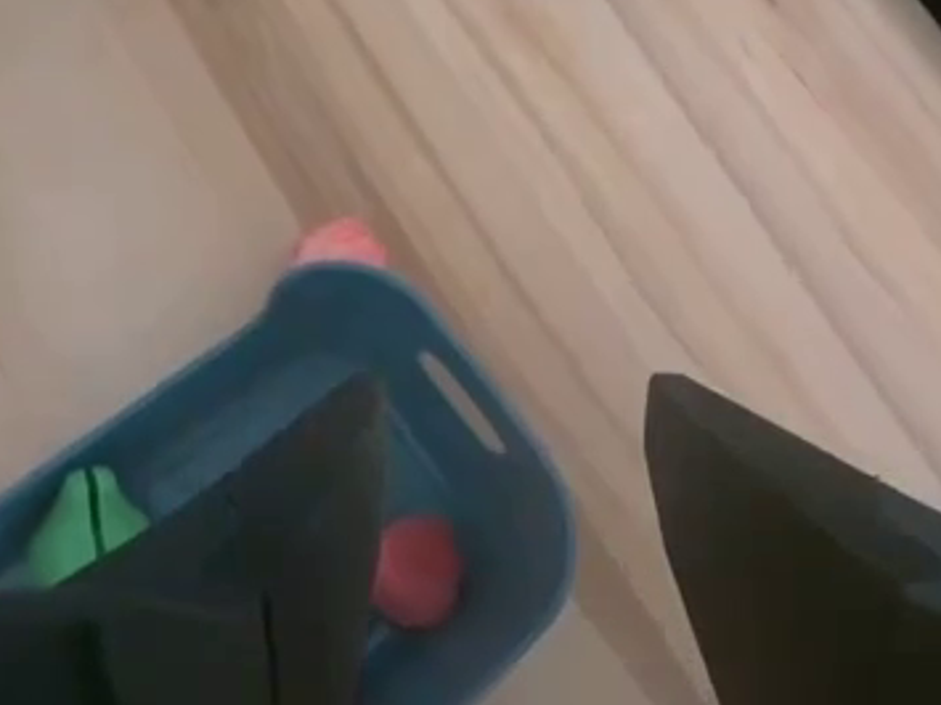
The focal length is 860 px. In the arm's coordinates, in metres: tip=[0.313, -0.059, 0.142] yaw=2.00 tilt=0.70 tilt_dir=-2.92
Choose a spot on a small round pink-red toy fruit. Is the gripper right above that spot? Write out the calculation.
Small round pink-red toy fruit: at (420, 565)
Spot straight below the gripper: (387, 481)
Gap right in the picture ≈ 0.007 m
Gap up in the picture ≈ -0.023 m
Picture right, in the arm's axes = (cos(yaw), sin(yaw)) = (cos(2.00), sin(2.00)) = (-0.416, 0.909)
Picture up, in the arm's axes = (-sin(yaw), cos(yaw)) = (-0.909, -0.416)
Move = gap right · picture right + gap up · picture up = 0.007 · (-0.416, 0.909) + (-0.023) · (-0.909, -0.416) = (0.018, 0.016) m
New position = tip + move = (0.313, -0.059) + (0.018, 0.016) = (0.331, -0.043) m
Length of the move = √(0.018² + 0.016²) = 0.024 m
Lined up (within 0.02 m)? 0.024 ≥ 0.02, so no
